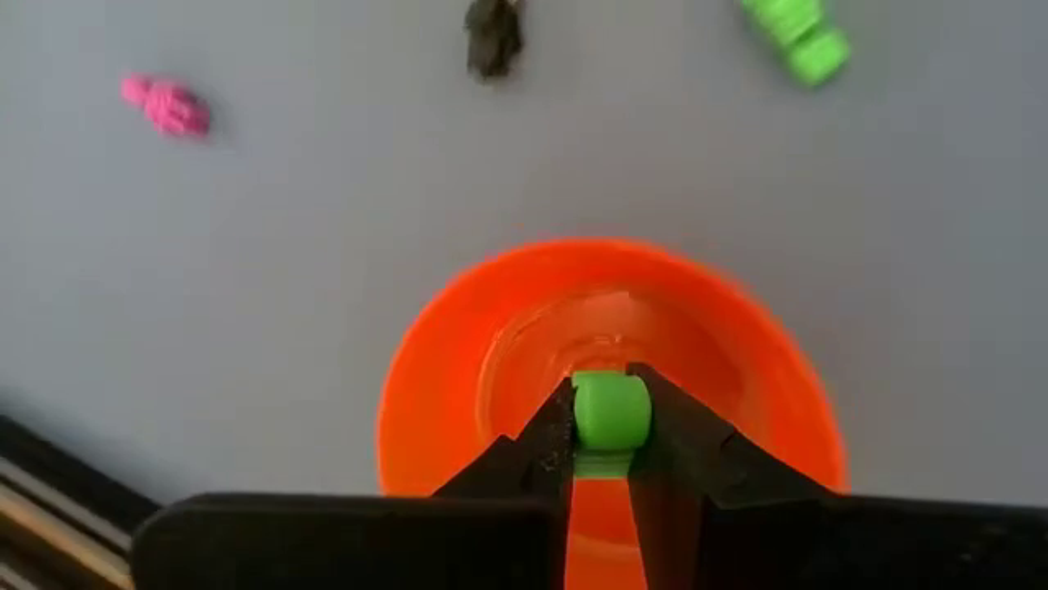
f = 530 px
1. What's the grasp width for the small pink trinket?
Roughly 1.8 cm.
2. Which is at less depth: the small pink trinket or the orange bowl?
Closer: the orange bowl
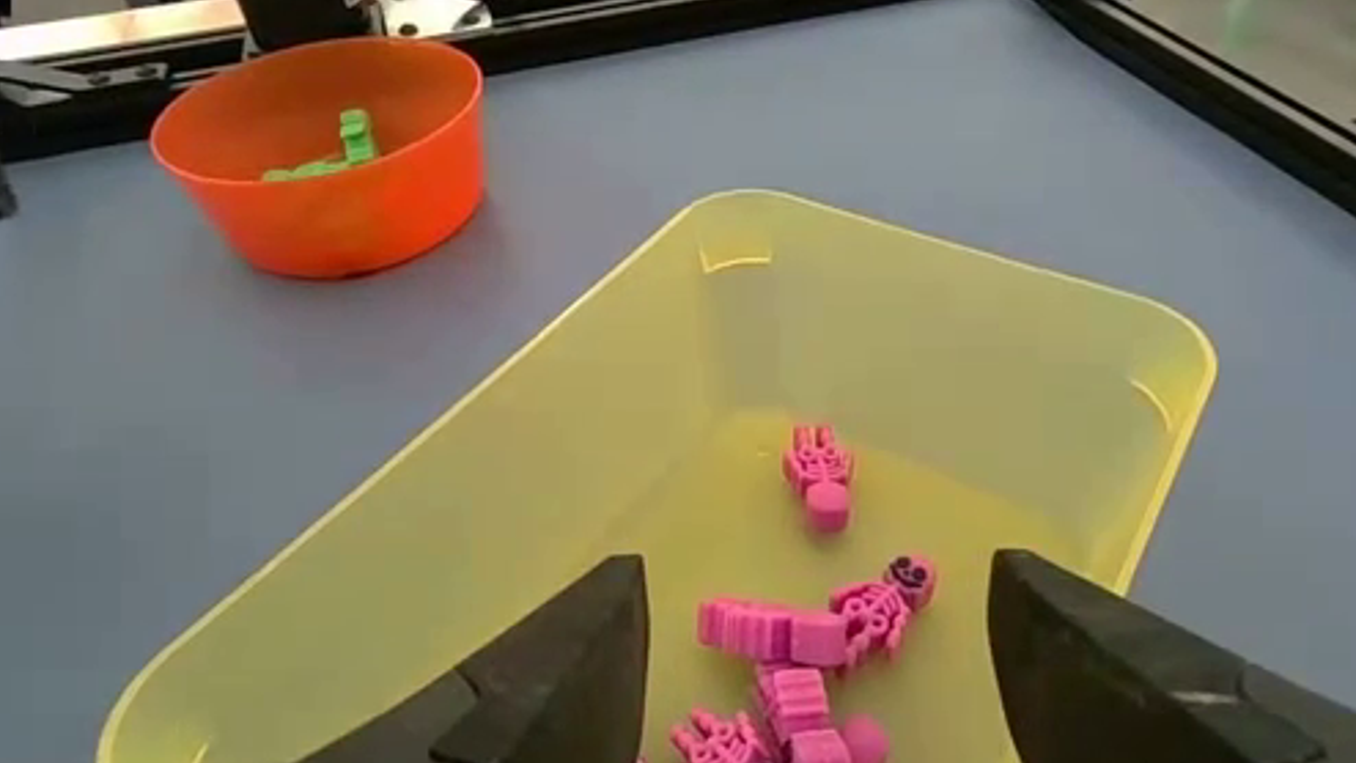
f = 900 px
3. What's the grasp width for the orange bowl?
Roughly 11.3 cm.
4. Which is at less depth: the yellow tray or the orange bowl?
Closer: the yellow tray
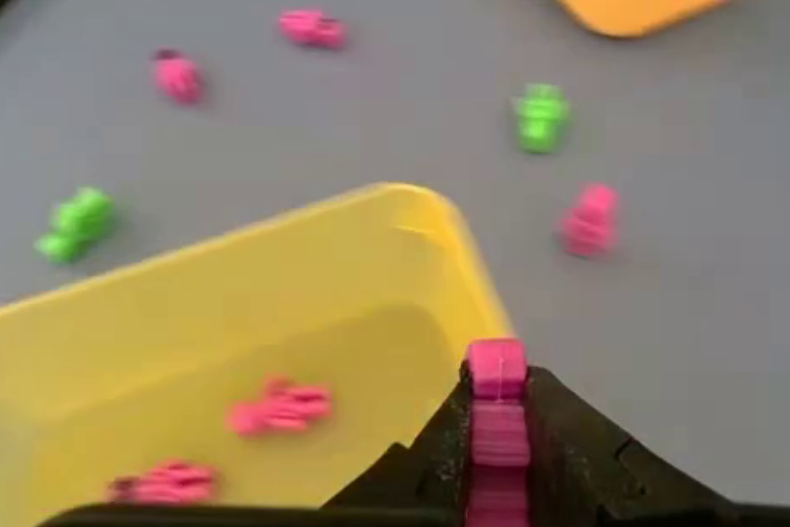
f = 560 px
5. Which is at less depth: the small pink trinket at column 178, row 75 or the yellow tray at column 36, row 398?
Closer: the yellow tray
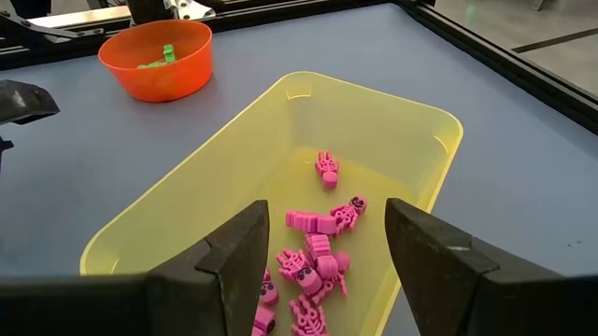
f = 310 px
6. Which is at less depth: the orange bowl or the yellow tray?
Closer: the yellow tray
